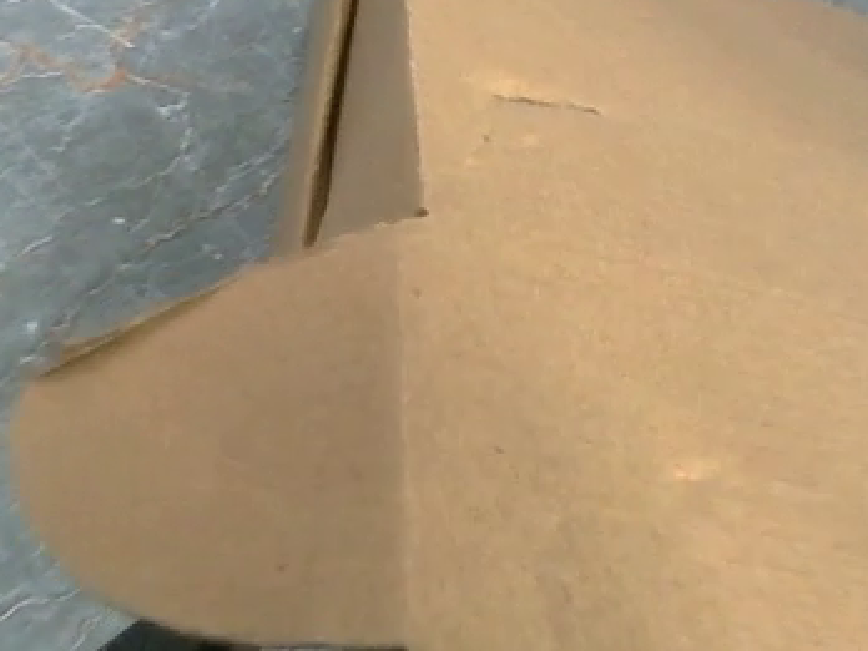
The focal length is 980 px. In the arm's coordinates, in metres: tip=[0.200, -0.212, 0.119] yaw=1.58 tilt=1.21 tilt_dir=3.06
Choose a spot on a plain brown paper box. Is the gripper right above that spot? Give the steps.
Plain brown paper box: at (652, 367)
Where the gripper would land: (302, 541)
Offset right in the picture: about 0.030 m
Offset up in the picture: about 0.011 m
Picture right, in the arm's axes = (cos(yaw), sin(yaw)) = (cos(1.58), sin(1.58)) = (-0.009, 1.000)
Picture up, in the arm's axes = (-sin(yaw), cos(yaw)) = (-1.000, -0.009)
Move = offset right * picture right + offset up * picture up = 0.030 * (-0.009, 1.000) + 0.011 * (-1.000, -0.009) = (-0.011, 0.030) m
New position = tip + move = (0.200, -0.212) + (-0.011, 0.030) = (0.189, -0.182) m
Distance to move = sqrt((-0.011)^2 + 0.030^2) = 0.032 m
Lined up (within 0.02 m)? 0.032 >= 0.02, so no
